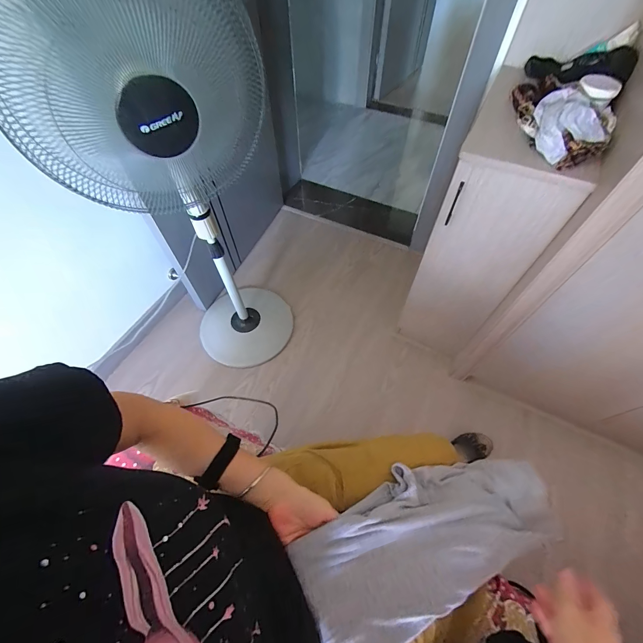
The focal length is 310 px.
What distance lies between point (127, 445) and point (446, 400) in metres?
1.020

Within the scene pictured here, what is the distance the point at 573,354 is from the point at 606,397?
0.214m

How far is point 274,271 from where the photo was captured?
1.491 m

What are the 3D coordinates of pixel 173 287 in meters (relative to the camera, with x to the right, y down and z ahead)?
(-0.648, -0.150, 1.360)

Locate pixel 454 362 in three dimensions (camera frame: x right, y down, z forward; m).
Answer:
(0.507, 0.158, 1.186)

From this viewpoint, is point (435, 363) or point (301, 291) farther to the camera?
point (301, 291)

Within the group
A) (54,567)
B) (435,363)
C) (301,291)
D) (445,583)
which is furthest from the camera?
(301,291)

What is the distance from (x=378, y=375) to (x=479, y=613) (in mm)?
770

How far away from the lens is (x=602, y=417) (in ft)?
3.167

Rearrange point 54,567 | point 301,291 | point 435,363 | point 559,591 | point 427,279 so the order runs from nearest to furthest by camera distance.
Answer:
point 54,567, point 559,591, point 427,279, point 435,363, point 301,291

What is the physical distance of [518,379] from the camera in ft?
3.315

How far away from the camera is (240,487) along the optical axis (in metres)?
0.423

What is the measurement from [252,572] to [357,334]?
3.125 feet

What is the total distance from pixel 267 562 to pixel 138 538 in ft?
0.885

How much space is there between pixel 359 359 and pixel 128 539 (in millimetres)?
1057

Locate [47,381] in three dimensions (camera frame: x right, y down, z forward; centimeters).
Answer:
(-25.5, 5.6, 28.9)

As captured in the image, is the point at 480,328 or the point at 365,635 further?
the point at 480,328

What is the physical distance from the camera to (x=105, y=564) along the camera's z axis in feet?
0.647

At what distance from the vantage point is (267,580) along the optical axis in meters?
0.412

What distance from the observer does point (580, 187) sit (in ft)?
1.951

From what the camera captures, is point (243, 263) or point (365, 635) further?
point (243, 263)

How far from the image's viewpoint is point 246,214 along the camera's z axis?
5.657 feet

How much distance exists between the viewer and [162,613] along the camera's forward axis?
20.5 cm
